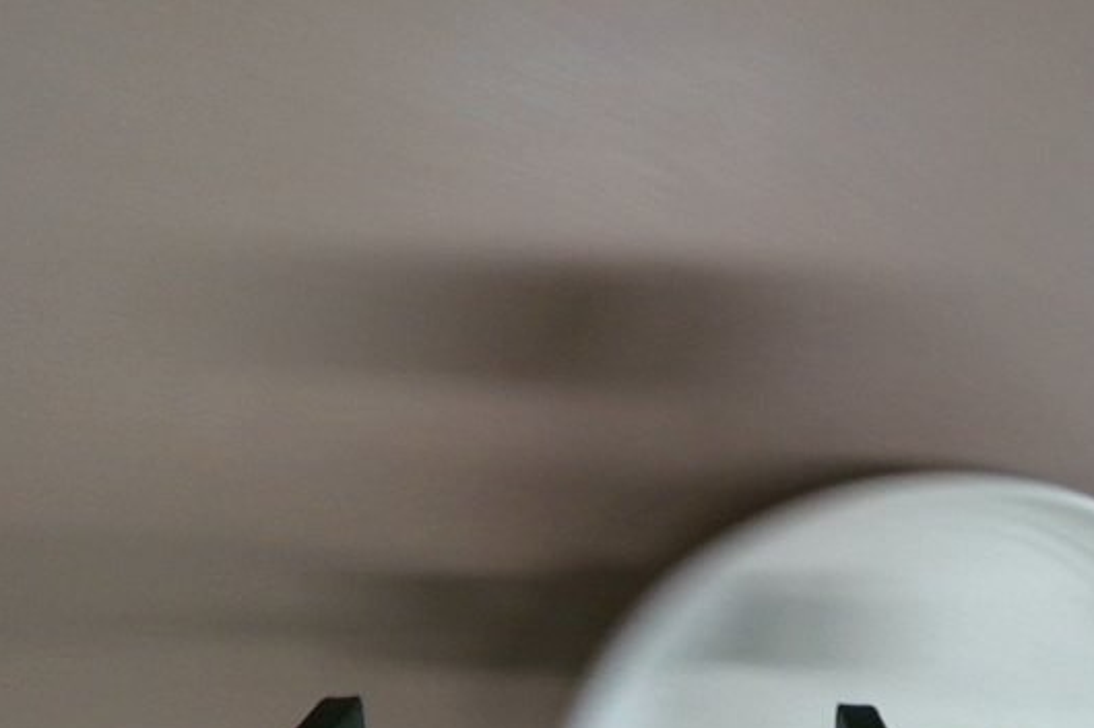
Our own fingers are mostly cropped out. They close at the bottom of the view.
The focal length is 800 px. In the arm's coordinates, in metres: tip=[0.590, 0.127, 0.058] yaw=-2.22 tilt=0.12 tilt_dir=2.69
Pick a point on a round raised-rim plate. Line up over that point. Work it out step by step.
Round raised-rim plate: at (964, 613)
Spot straight below the gripper: (613, 590)
Offset right in the picture ~ 0.099 m
Offset up in the picture ~ -0.009 m
Picture right, in the arm's axes = (cos(yaw), sin(yaw)) = (cos(-2.22), sin(-2.22)) = (-0.605, -0.797)
Picture up, in the arm's axes = (-sin(yaw), cos(yaw)) = (0.797, -0.605)
Move = offset right * picture right + offset up * picture up = 0.099 * (-0.605, -0.797) + (-0.009) * (0.797, -0.605) = (-0.067, -0.073) m
Target = tip + move = (0.590, 0.127) + (-0.067, -0.073) = (0.523, 0.054) m
Length of the move = sqrt((-0.067)**2 + (-0.073)**2) = 0.099 m
Already lined up (within 0.02 m)? 0.099 >= 0.02, so no
